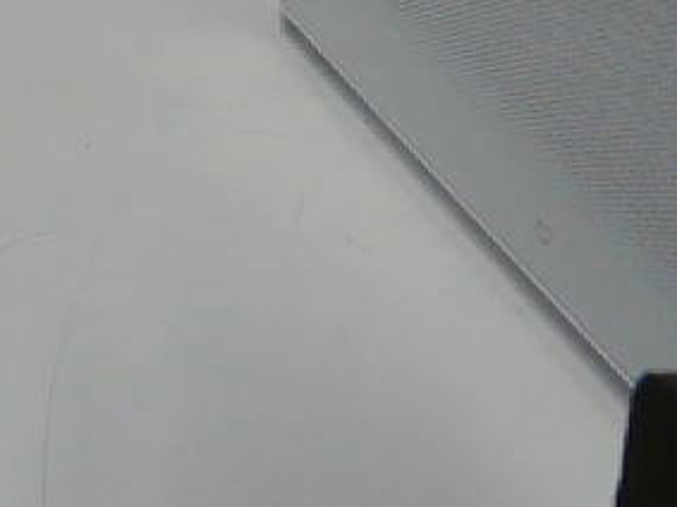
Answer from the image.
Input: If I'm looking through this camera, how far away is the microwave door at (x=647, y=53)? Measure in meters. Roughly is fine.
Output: Somewhere near 0.35 meters.
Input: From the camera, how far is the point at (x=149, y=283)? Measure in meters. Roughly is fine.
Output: The camera is 0.45 meters from the point at (x=149, y=283).
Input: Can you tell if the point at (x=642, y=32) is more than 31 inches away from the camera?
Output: no
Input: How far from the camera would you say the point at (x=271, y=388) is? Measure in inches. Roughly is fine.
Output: It's 17 inches away.
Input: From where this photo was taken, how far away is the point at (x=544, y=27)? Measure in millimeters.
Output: I'd estimate 389 millimeters.
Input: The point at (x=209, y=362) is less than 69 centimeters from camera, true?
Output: yes
